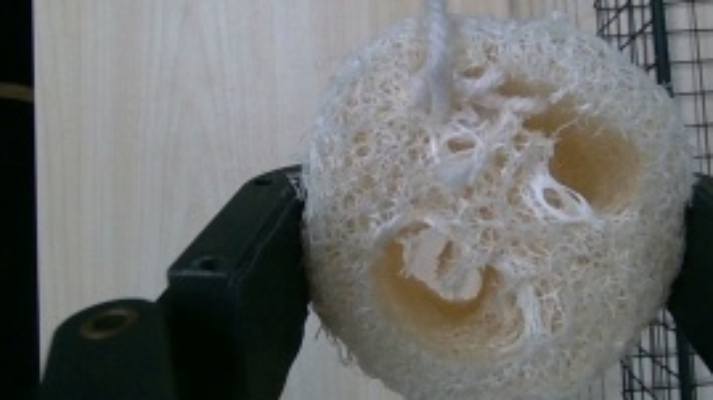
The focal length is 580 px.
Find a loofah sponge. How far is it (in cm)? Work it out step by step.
Pixel: (499, 178)
Edges: (305, 177), (683, 249)
Size in the image = sqrt((683 - 305)^2 + (249 - 177)^2) = 385 px
Actual size ≈ 5.2 cm
Depth = focal length * actual size / size in the image = 580 * 5.2 / 385 = 7.8 cm
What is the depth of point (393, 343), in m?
0.073
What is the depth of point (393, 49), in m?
0.069
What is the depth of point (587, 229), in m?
0.072
